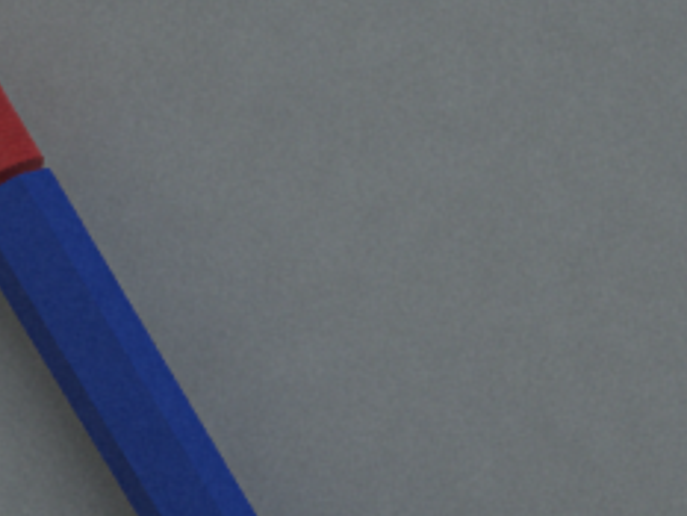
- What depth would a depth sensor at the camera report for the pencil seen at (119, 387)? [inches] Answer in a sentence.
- It's roughly 3.8in from the lens.
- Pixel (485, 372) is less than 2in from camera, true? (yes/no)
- no
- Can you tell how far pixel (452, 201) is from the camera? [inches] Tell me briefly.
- About 4.4in.
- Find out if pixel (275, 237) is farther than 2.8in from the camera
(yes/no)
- yes
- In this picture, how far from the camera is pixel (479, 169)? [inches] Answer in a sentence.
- I'd estimate 4.5in.
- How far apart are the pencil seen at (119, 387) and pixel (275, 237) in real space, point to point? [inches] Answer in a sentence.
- It comes to 0.9in.
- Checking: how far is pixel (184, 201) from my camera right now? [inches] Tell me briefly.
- 4.3in from the camera.
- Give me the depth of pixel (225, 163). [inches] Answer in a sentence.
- The camera is 4.3in from pixel (225, 163).
